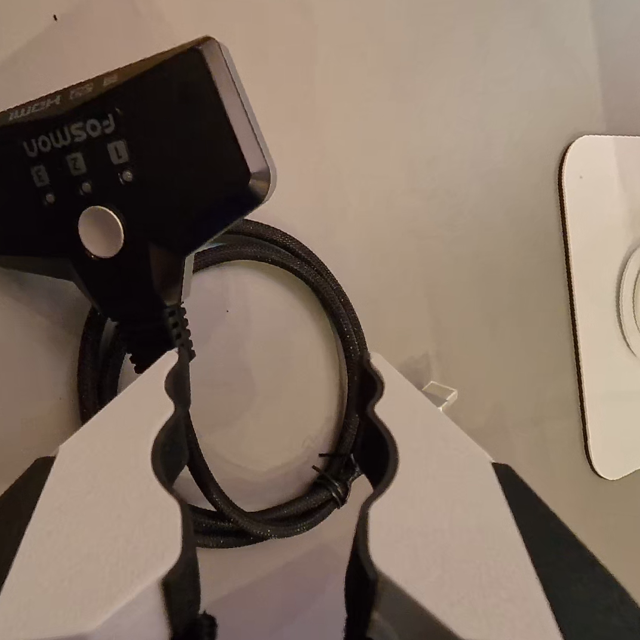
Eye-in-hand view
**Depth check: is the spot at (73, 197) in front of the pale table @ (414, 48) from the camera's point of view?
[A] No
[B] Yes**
[B] Yes

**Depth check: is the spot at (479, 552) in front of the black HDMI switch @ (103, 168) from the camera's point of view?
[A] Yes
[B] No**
[A] Yes

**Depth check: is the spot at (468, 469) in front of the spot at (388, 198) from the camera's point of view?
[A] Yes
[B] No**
[A] Yes

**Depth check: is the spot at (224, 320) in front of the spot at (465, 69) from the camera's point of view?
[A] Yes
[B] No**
[A] Yes

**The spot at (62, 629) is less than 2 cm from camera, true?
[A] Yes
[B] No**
[B] No

